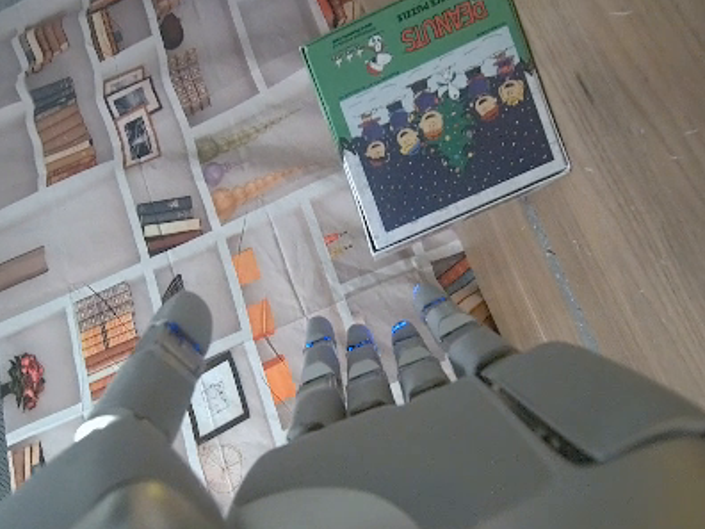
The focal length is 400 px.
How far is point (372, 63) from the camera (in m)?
0.291
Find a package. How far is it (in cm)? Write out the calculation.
Position in the image: (424, 75)
Edge pixels: (339, 142), (536, 73)
Span in the image = √((536 − 339)² + (142 − 73)²) = 209 px
Physical span ≈ 14.7 cm
Distance from the camera = focal length × physical span ÷ span in the image = 400 × 14.7 ÷ 209 = 28.1 cm
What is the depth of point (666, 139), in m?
0.202
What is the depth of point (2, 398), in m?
0.677
